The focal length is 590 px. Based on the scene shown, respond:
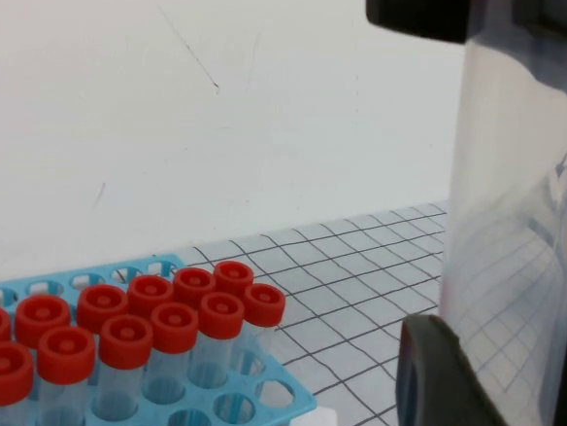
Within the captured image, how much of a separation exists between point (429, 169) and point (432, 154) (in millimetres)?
30

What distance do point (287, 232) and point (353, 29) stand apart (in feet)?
0.880

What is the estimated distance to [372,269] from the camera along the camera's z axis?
2.409ft

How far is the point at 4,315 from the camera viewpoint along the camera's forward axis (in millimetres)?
322

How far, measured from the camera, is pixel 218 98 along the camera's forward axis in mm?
601

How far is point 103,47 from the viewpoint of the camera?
0.502m

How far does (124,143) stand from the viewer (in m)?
0.558

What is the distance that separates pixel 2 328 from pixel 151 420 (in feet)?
0.334

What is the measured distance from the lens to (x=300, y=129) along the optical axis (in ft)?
2.286

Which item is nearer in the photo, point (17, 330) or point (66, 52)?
point (17, 330)

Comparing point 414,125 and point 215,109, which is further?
point 414,125

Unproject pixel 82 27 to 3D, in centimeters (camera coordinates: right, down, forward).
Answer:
(-16.4, -15.1, 48.3)

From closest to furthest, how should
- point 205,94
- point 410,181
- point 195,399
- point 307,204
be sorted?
point 195,399, point 205,94, point 307,204, point 410,181

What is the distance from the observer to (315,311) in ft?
2.004

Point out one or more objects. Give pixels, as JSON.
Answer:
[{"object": "tube", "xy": [516, 217]}]

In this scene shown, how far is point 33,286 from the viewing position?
1.612 feet

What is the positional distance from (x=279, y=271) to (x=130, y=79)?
0.272 meters

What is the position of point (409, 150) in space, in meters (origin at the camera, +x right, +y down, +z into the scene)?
(0.182, -0.091, 0.859)
